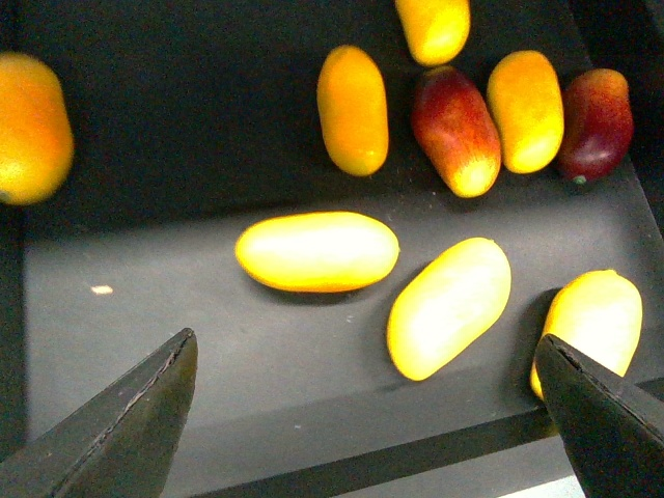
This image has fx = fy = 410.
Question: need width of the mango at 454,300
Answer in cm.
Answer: 6

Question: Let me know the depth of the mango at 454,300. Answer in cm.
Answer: 29

